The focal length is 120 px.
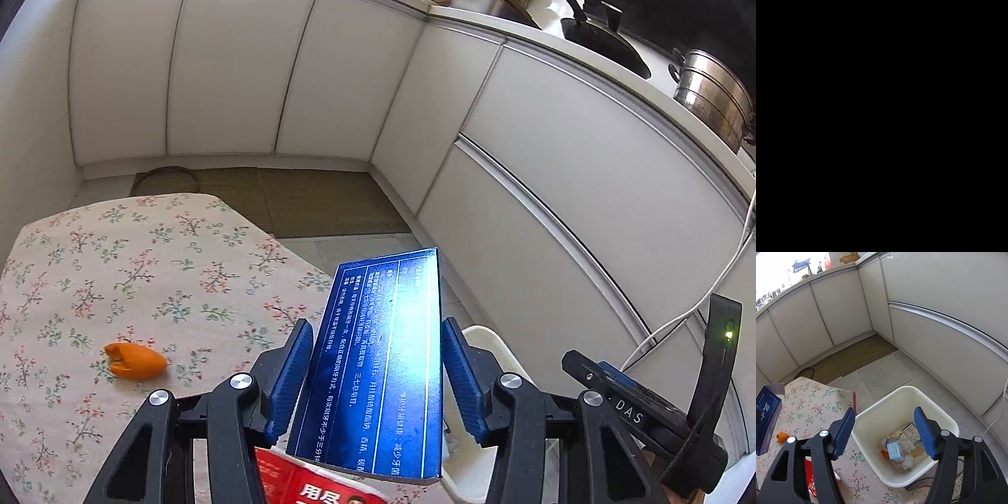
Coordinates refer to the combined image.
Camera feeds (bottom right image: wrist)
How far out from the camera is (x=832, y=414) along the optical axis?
0.333 meters

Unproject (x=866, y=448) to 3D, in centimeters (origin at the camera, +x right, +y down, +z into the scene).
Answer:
(-4.3, 18.7, 27.5)

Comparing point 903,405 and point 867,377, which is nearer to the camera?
point 903,405

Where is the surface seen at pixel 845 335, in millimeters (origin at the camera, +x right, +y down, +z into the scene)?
(-337, -393, 1017)

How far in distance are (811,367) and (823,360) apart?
0.468 feet

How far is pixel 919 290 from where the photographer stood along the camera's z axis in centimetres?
37.7

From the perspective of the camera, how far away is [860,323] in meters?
1.016

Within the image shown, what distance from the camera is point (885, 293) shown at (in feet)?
1.959

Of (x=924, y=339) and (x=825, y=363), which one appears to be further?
(x=825, y=363)

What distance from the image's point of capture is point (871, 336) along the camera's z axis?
117.3 cm

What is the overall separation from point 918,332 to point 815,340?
842mm

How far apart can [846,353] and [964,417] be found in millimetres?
1028

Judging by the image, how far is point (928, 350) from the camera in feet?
1.799

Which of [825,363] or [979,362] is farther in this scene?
[825,363]

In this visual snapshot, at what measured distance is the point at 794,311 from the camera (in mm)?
642

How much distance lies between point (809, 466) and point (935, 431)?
316 mm

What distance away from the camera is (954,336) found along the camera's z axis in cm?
36.1
